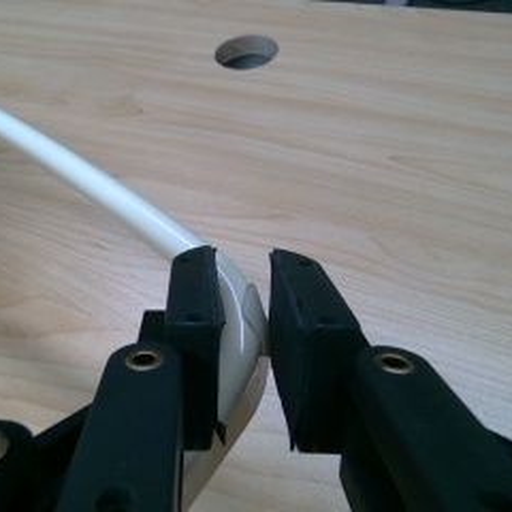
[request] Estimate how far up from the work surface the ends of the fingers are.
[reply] about 10.6 cm
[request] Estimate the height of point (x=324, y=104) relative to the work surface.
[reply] about 0.0 cm
